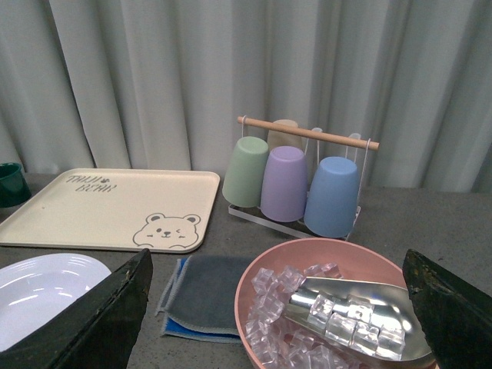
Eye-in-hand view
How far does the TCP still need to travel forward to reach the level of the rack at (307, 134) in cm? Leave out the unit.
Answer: 42.4
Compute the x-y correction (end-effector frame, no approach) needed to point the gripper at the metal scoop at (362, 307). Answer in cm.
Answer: right by 11.1, down by 19.3
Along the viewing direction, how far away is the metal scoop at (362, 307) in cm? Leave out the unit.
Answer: 31.3
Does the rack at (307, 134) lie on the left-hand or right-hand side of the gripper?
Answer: right
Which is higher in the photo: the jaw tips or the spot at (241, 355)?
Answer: the jaw tips
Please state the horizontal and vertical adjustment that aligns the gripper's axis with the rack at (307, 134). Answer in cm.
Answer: right by 9.5, down by 11.2
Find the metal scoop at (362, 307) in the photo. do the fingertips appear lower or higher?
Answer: higher
